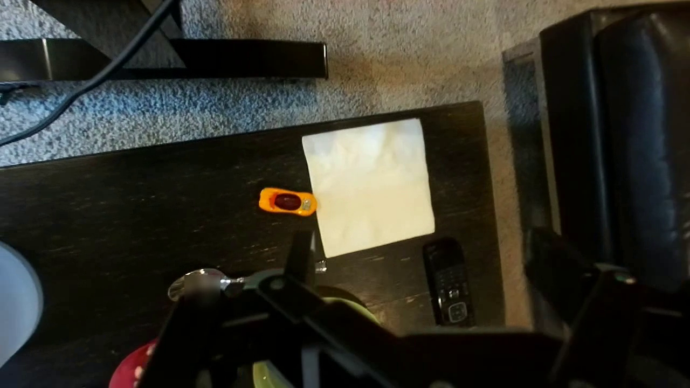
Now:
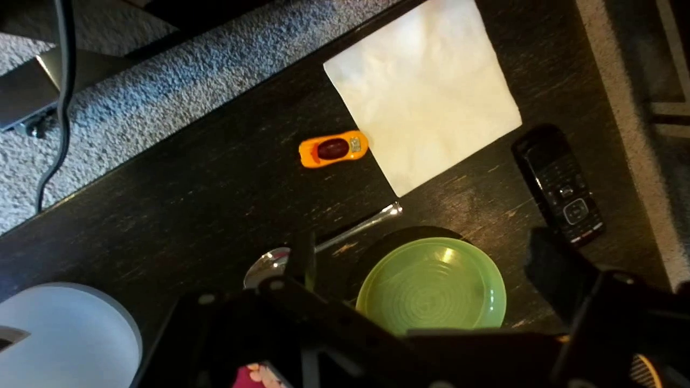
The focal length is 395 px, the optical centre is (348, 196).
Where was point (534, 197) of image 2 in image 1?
[430, 292]
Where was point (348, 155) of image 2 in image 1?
[298, 210]
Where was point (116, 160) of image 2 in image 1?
[66, 151]
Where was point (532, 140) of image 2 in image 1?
[438, 246]
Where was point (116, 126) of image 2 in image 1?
[81, 121]
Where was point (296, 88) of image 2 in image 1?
[276, 146]
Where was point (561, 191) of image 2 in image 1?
[450, 292]
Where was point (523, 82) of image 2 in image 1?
[442, 201]
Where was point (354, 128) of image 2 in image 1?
[310, 192]
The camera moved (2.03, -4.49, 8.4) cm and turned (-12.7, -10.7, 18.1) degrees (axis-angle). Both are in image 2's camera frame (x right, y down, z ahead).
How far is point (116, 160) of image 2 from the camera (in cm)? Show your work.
In image 1: (66, 151)
Lens distortion: small
Without the rotation = (66, 151) rotated by (12.7, 10.7, -18.1) degrees = (146, 143)
Shift in x = 146 - 116 = 30 px
Pixels from centre = 146 - 348 = -202 px
Depth = (focal length * move right - pixels from centre * move ahead) / shift = (395 * 2.03 - (-202) * 8.4) / 30 = (801.85 - (-1696.8)) / 30 = 2498.65 / 30 = 83.3 cm
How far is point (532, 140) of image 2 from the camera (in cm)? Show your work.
In image 1: (438, 246)
Lens distortion: small
Without the rotation = (438, 246) rotated by (12.7, 10.7, -18.1) degrees = (518, 115)
Shift in y = 115 - 140 = -25 px
Pixels from centre = 115 - 196 = -81 px
Depth = (focal length * move down - pixels from centre * move ahead) / shift = (395 * (-4.49) - (-81) * 8.4) / (-25) = (-1773.55 - (-680.4)) / (-25) = -1093.15 / (-25) = 43.7 cm
